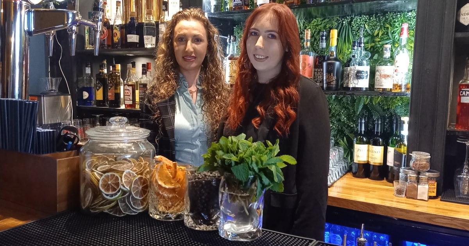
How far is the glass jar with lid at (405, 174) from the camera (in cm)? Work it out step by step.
Edges: (399, 173), (417, 173)
True size ≈ 8.3 cm
Apparent size = 417 - 399 = 18 px
Focal length ≈ 370 px
Distance = focal length * true size / apparent size = 370 * 8.3 / 18 = 170.6 cm
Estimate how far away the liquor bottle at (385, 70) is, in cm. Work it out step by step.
Edges: (386, 44), (383, 91)
True size ≈ 24.2 cm
Apparent size = sqrt((386 - 383)^2 + (91 - 44)^2) = 47 px
Distance = focal length * true size / apparent size = 370 * 24.2 / 47 = 190.5 cm
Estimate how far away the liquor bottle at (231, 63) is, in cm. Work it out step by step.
Edges: (233, 35), (228, 83)
True size ≈ 30.0 cm
Apparent size = sqrt((233 - 228)^2 + (83 - 35)^2) = 48 px
Distance = focal length * true size / apparent size = 370 * 30.0 / 48 = 231.2 cm
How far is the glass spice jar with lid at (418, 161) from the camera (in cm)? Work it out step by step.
Edges: (409, 163), (430, 163)
True size ≈ 9.4 cm
Apparent size = 430 - 409 = 21 px
Distance = focal length * true size / apparent size = 370 * 9.4 / 21 = 165.6 cm
